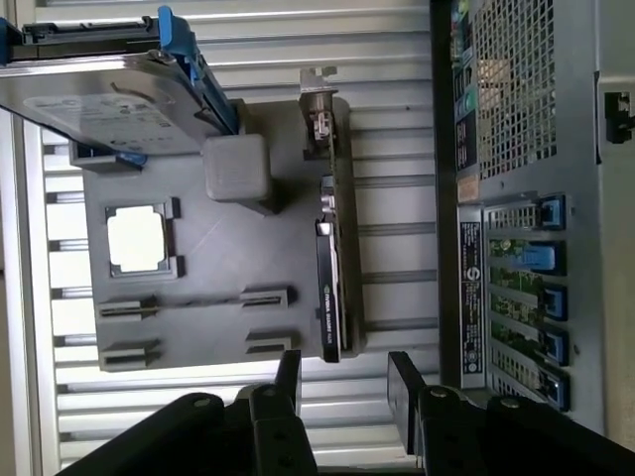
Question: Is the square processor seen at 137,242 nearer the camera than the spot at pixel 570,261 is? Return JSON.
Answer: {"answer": false}

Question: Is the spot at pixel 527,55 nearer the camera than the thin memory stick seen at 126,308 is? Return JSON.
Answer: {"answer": true}

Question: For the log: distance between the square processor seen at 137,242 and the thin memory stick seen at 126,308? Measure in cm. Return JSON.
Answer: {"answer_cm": 5.1}

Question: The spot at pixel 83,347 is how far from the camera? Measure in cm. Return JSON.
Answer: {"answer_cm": 32.0}

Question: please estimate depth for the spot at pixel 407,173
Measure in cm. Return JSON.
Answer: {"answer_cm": 32.1}

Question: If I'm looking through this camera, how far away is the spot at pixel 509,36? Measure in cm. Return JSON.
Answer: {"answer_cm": 21.5}

